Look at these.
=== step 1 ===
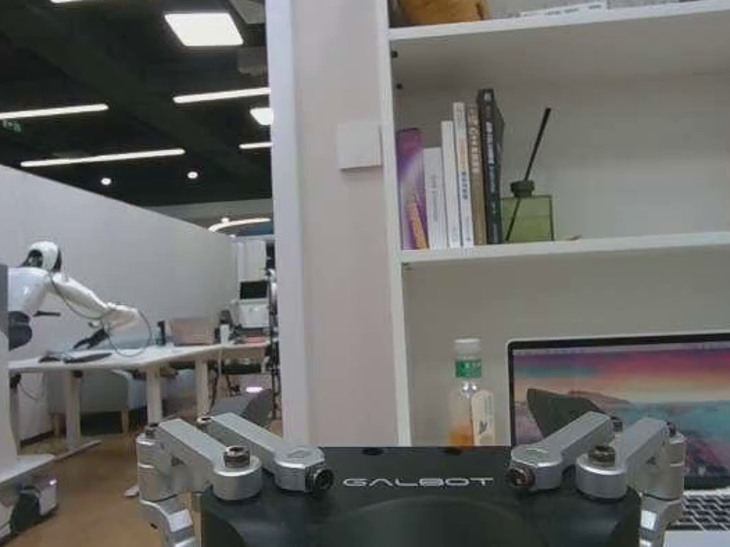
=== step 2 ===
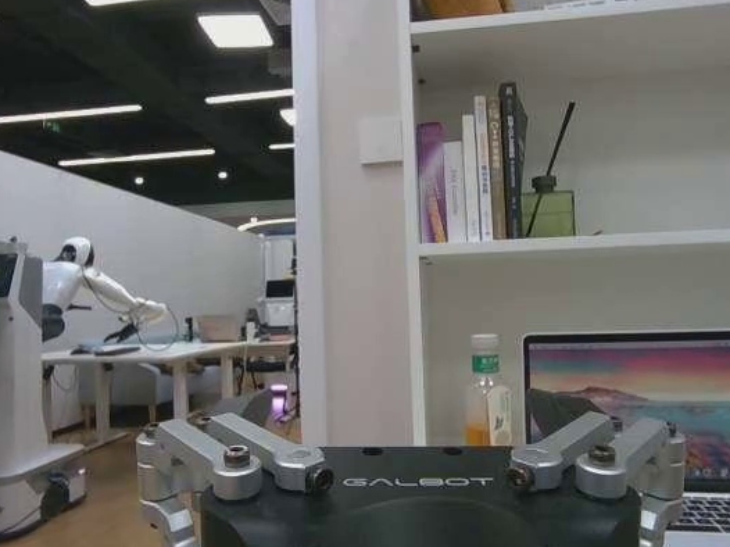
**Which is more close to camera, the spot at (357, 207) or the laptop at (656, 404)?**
the laptop at (656, 404)

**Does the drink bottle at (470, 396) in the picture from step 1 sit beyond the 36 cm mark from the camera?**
yes

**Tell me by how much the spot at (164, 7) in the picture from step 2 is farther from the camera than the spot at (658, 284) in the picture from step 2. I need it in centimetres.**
roughly 433.8 cm

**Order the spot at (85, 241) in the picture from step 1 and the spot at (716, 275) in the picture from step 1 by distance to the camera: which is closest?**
the spot at (716, 275) in the picture from step 1

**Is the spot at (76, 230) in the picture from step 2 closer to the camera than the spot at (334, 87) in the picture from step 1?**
no

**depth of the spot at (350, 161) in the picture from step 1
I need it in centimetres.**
roughly 109.6 cm

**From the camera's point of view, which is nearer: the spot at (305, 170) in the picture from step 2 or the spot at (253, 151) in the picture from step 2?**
the spot at (305, 170) in the picture from step 2

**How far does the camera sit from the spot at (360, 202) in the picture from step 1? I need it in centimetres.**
roughly 109.5 cm

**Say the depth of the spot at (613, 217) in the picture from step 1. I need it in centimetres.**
roughly 102.4 cm

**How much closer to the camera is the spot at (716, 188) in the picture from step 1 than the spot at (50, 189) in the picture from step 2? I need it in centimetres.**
338.9 cm

